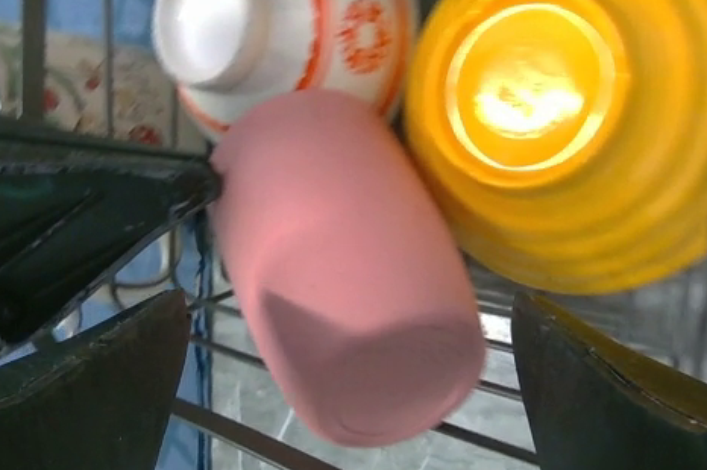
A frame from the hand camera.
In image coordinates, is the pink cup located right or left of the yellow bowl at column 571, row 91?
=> left
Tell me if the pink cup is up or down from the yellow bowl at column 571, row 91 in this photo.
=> down
